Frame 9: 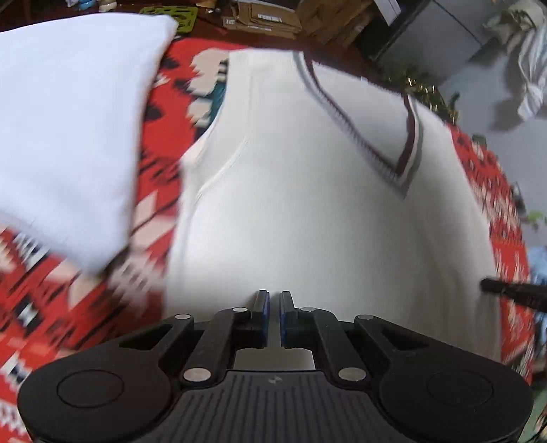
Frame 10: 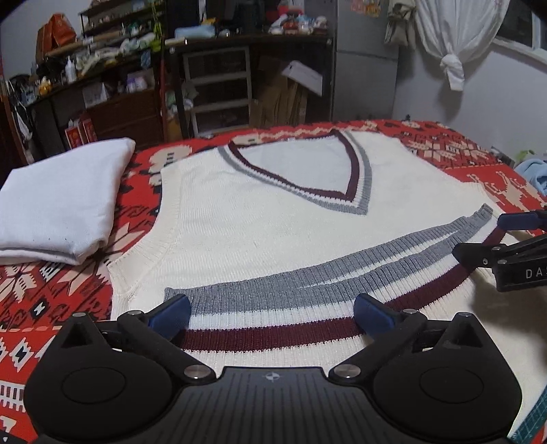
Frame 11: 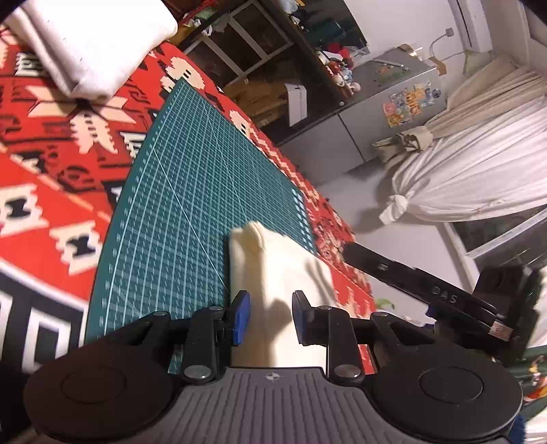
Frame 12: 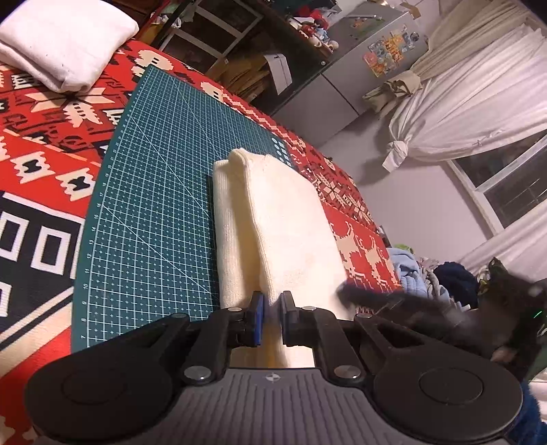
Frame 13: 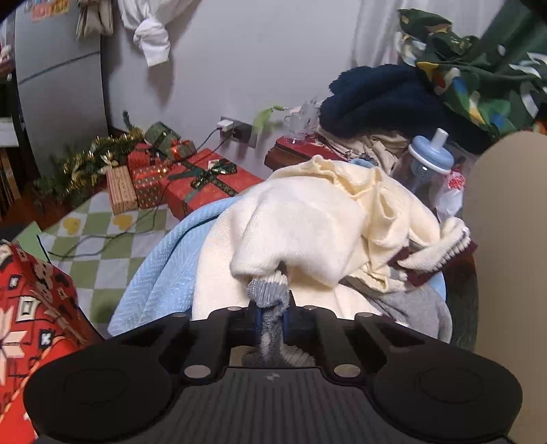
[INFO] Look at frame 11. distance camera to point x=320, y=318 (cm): 9.5
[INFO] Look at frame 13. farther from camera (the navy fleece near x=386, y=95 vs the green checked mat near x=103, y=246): green checked mat
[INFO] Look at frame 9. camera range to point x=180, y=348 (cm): 7.5
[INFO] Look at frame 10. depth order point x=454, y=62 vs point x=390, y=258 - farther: point x=454, y=62
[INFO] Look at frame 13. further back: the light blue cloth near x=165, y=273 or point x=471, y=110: point x=471, y=110
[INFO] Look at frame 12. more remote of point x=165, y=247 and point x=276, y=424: point x=165, y=247
